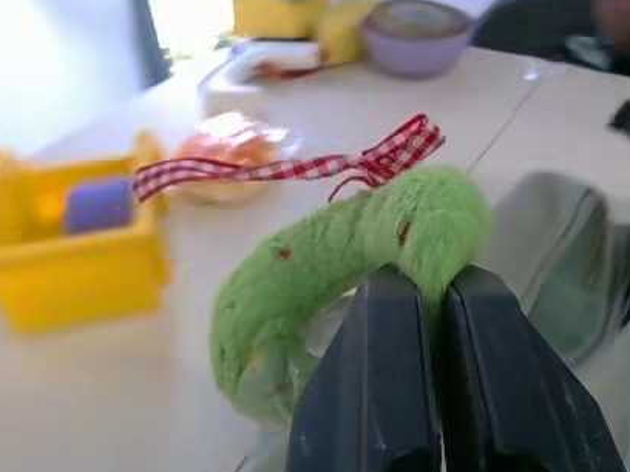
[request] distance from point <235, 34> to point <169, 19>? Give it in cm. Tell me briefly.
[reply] About 24.4 centimetres.
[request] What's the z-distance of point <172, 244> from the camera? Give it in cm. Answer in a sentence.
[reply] The depth is 47.6 centimetres.
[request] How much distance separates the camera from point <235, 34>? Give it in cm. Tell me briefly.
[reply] Depth: 77.2 centimetres.
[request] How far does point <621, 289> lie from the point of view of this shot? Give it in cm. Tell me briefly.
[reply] Approximately 20.7 centimetres.
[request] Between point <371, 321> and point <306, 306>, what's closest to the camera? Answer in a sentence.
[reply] That would be point <371, 321>.
